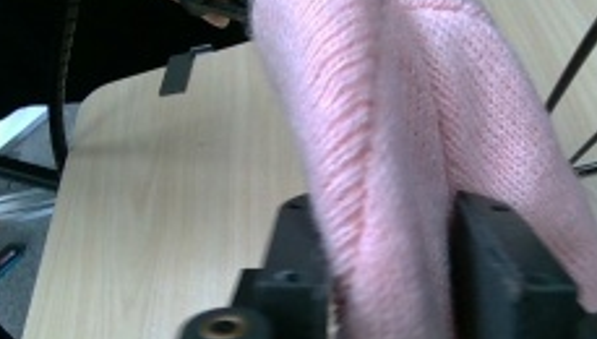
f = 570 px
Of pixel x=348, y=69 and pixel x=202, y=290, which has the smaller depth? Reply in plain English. Pixel x=348, y=69, it seems.
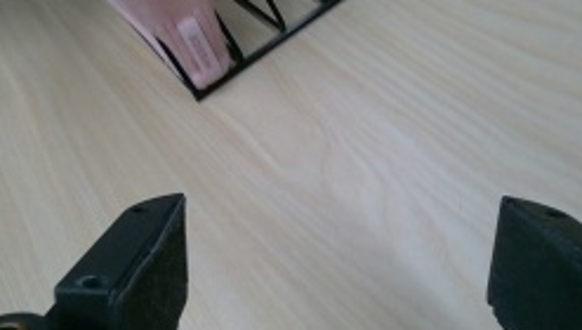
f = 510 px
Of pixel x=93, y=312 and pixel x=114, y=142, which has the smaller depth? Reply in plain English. Pixel x=93, y=312, it seems.
